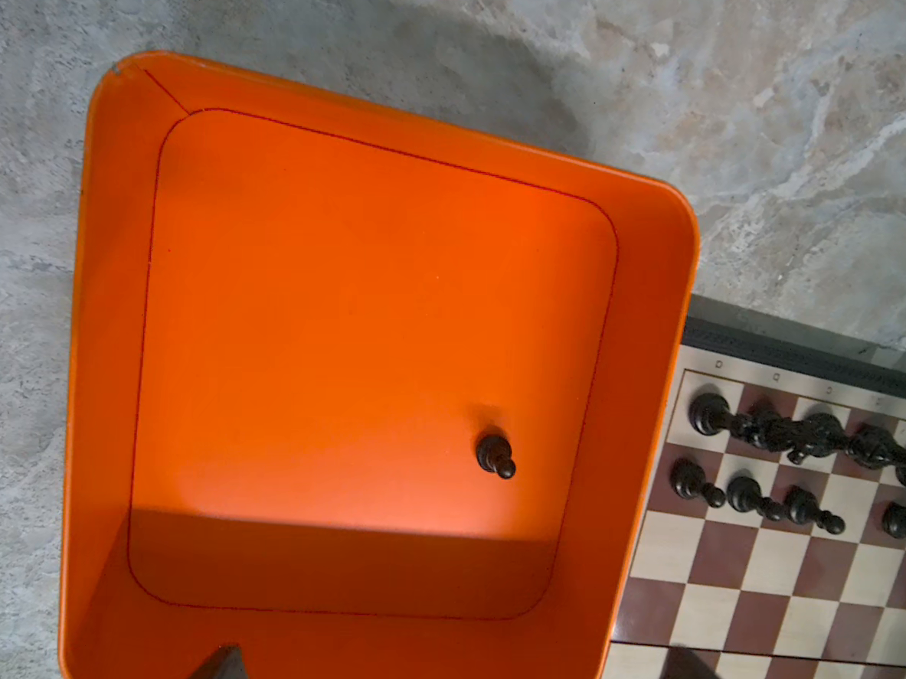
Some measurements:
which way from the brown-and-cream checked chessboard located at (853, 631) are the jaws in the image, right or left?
left
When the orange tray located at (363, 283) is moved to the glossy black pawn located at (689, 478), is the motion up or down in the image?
down
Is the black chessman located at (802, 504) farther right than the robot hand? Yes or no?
yes
